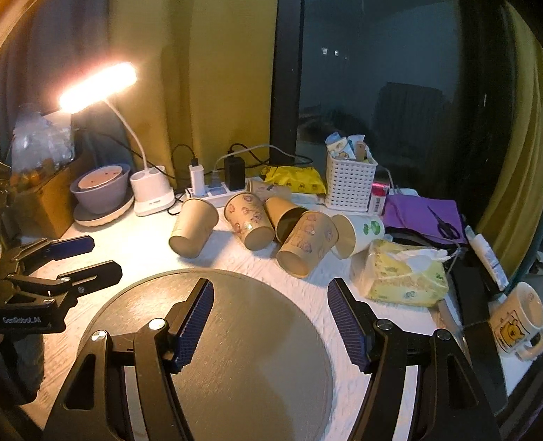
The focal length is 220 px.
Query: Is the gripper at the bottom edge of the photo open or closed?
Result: The gripper is open.
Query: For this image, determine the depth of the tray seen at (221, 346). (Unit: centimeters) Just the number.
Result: 20.9
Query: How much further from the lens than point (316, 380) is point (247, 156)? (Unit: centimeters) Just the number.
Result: 30.1
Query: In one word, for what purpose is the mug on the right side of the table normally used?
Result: Drinking
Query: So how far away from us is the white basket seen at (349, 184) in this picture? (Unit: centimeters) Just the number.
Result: 43.1
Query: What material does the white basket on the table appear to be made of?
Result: Perforated white plastic
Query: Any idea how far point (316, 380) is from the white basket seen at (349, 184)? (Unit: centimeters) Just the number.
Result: 37.1
